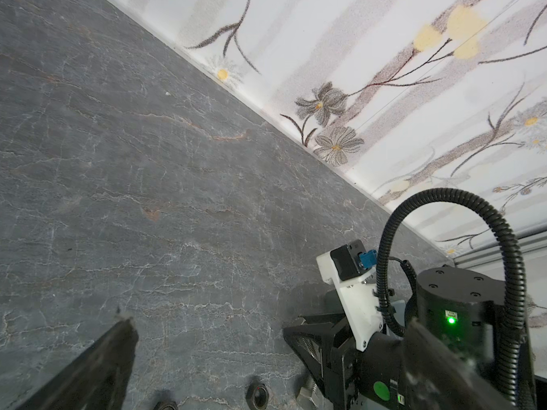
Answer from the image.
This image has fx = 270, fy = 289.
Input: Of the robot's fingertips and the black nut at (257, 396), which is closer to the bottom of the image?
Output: the black nut at (257, 396)
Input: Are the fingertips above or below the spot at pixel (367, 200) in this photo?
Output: below
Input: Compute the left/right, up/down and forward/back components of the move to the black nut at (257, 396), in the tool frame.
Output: 0.3 in left, 8.9 in down, 3.6 in forward
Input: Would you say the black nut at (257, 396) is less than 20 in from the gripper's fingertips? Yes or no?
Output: yes
